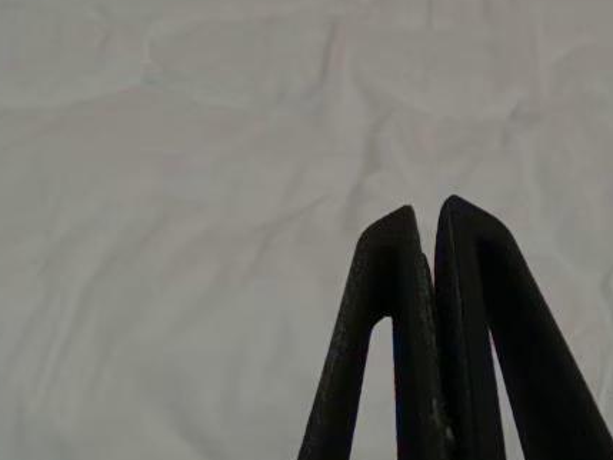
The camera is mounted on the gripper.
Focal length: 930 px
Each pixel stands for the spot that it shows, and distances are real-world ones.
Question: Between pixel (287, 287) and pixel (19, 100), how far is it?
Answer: approx. 26.5 centimetres

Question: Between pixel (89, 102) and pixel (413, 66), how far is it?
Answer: approx. 24.0 centimetres

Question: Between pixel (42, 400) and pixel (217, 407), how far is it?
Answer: approx. 8.6 centimetres

